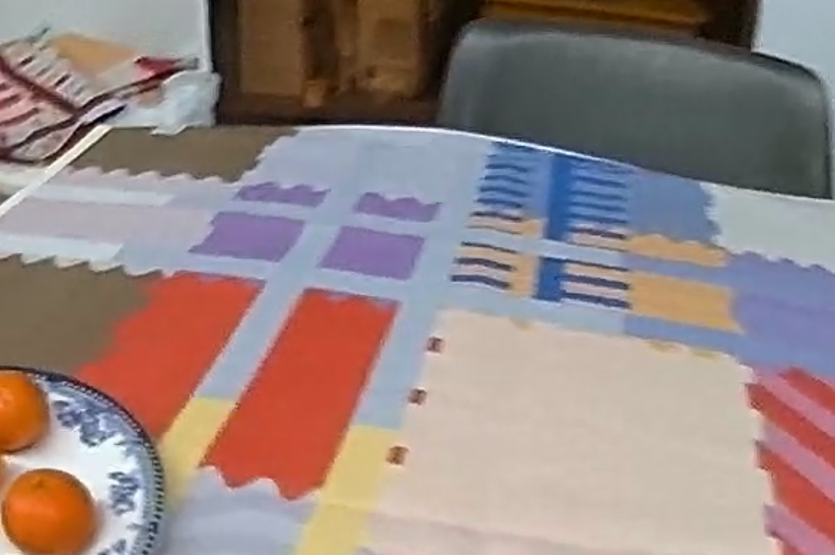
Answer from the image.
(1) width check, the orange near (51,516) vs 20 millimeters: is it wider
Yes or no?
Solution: Yes.
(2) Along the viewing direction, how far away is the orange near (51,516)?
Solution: 361 millimeters.
